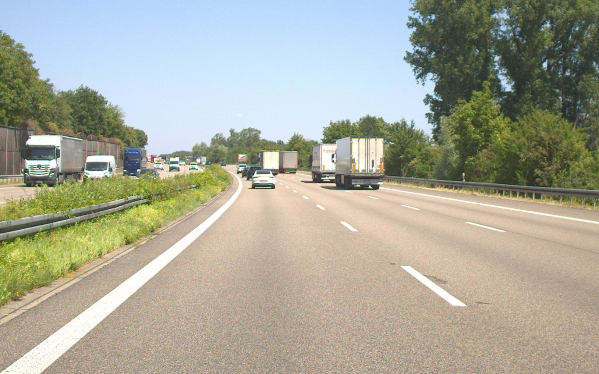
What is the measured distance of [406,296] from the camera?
1523cm

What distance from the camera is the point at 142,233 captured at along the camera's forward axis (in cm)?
2631

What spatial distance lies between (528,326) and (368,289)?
13.3ft

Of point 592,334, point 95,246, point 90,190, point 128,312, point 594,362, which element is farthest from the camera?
point 90,190

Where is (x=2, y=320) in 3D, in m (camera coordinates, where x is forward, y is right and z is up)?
(13.05, -3.08, -1.37)

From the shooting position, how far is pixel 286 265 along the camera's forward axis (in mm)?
20058

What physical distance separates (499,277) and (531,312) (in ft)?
14.0

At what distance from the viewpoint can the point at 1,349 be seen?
1073 centimetres

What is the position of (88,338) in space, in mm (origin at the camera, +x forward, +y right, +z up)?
(11445, -1918, -1366)

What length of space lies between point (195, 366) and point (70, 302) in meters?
4.85

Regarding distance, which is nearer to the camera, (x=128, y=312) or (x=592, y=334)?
(x=592, y=334)

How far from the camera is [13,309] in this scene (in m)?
13.9

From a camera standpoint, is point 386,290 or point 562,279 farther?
point 562,279

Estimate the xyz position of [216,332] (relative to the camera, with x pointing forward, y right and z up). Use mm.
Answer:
(11885, -786, -1368)

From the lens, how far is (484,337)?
11.6 m

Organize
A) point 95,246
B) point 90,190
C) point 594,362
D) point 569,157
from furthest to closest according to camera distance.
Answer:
point 569,157 → point 90,190 → point 95,246 → point 594,362

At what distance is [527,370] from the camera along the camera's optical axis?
31.6 feet

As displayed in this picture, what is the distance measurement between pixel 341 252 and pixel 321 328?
1136cm

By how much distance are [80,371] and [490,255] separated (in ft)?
46.6

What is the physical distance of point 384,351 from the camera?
34.9 feet

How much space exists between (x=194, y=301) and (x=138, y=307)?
2.96 ft

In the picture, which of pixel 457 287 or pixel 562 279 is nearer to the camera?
pixel 457 287

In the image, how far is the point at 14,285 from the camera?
14547 mm
